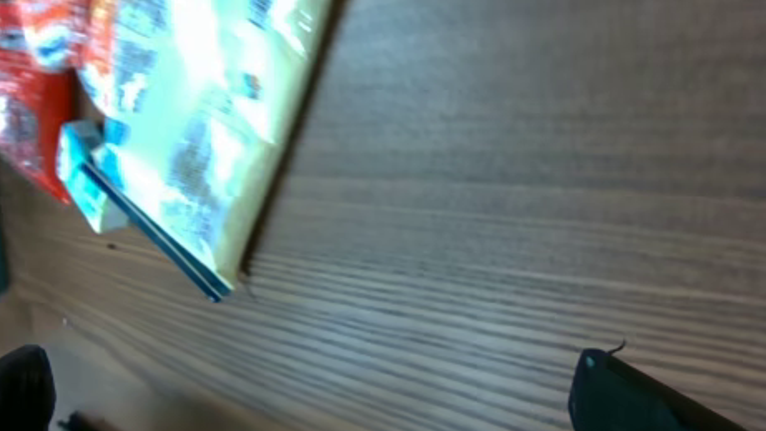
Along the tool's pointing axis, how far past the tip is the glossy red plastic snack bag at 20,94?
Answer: 33.2 cm
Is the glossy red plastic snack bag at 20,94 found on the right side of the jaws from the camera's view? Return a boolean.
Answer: False
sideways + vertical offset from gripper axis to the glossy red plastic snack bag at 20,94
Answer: Left 22.9 cm, then down 4.4 cm
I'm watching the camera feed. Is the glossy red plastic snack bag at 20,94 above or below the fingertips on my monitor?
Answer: Above
